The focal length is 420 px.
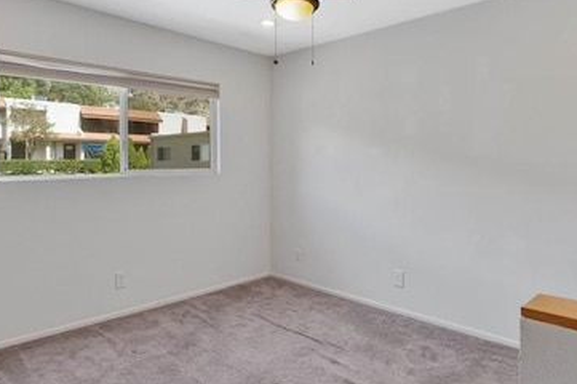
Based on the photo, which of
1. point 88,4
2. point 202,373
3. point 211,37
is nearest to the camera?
point 202,373

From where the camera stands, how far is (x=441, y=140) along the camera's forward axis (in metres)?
3.25

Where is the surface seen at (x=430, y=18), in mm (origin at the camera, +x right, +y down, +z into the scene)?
(1141, -1382, 3263)

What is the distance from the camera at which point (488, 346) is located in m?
2.94

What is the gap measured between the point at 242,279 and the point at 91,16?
109 inches

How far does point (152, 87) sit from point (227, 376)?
8.10ft

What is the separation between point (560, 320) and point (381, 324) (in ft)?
8.87

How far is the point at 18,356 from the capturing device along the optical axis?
291 cm

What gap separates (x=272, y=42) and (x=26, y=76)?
205cm

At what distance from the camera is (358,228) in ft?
12.8

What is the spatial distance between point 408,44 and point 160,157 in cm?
240

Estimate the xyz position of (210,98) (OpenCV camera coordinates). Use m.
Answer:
(-0.76, -0.92, 4.18)

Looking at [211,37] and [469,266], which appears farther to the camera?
[211,37]

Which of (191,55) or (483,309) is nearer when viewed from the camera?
(483,309)

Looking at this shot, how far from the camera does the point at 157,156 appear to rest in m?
3.90

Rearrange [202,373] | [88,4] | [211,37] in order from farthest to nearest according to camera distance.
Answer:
1. [211,37]
2. [88,4]
3. [202,373]

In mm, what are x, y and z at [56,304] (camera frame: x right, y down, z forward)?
(-1704, 830, 3269)

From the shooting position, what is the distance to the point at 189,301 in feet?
13.0

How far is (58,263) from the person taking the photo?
3.26 meters

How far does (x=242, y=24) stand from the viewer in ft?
11.6

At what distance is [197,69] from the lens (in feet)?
13.1

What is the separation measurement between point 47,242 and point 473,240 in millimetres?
3144
